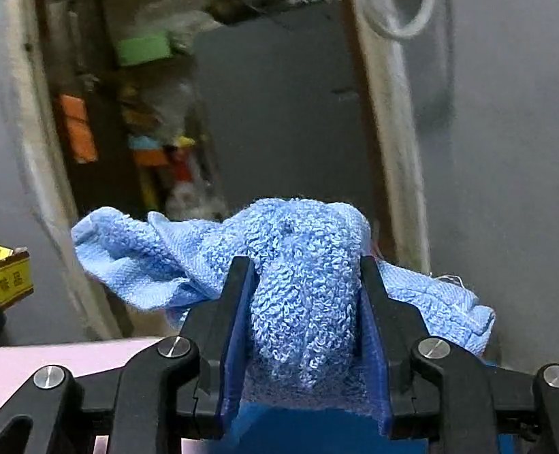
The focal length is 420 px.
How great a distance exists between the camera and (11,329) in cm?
79.2

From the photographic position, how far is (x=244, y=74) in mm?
1081

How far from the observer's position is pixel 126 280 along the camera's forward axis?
14.3 cm

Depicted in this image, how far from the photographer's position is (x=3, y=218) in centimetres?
72.3

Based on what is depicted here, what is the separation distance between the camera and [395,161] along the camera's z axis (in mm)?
854

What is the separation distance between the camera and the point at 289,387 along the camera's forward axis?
0.354 ft

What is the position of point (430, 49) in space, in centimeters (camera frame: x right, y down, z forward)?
(31.0, -35.6, 76.0)

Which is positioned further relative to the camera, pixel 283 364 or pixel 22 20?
pixel 22 20

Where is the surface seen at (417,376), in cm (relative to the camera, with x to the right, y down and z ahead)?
(2.7, 3.0, 7.7)

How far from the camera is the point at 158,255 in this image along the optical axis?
137 millimetres

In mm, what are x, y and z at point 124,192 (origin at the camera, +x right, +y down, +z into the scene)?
(-599, -120, 1538)

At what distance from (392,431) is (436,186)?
0.865 metres

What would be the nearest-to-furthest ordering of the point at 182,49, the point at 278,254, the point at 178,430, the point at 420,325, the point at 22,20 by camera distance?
the point at 178,430, the point at 420,325, the point at 278,254, the point at 22,20, the point at 182,49

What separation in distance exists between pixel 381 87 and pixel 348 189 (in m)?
0.467

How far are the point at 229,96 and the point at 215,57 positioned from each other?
0.377 feet

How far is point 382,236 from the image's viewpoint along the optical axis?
1021mm

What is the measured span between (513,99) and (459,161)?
0.243 m

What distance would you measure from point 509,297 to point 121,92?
1.545m

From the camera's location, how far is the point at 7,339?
79.7 cm

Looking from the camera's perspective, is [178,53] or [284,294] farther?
[178,53]

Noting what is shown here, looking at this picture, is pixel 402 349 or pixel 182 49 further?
pixel 182 49

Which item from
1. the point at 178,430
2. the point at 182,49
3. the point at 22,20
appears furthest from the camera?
the point at 182,49

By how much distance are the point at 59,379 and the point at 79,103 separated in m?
1.589
